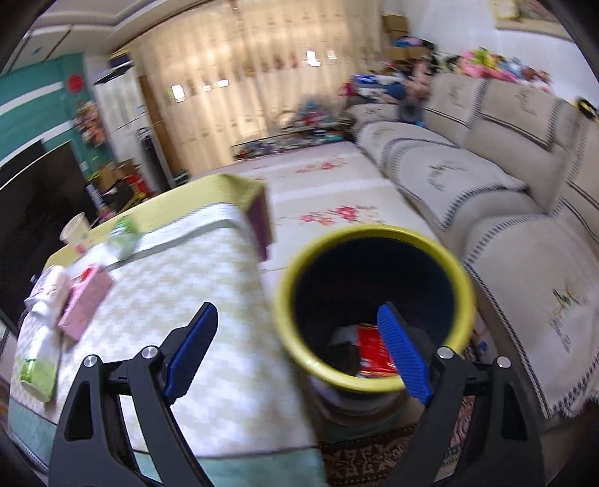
Work out which of pixel column 224, row 73 and pixel column 408, row 184 is closer to the camera.
=> Pixel column 408, row 184.
Which of the two, pixel column 319, row 346 or pixel column 294, row 347, is further from the camera?
=> Pixel column 319, row 346.
Compare the depth of pixel column 285, row 425 and pixel column 206, row 368. Which is farther?
=> Pixel column 206, row 368.
Can you tell how far pixel column 304, row 165 is from the camera? No need to be exact.
=> 1.85 m.
What is the direct line distance between pixel column 294, row 347 and pixel column 224, row 73? No need to be exact.
=> 2.87 m.
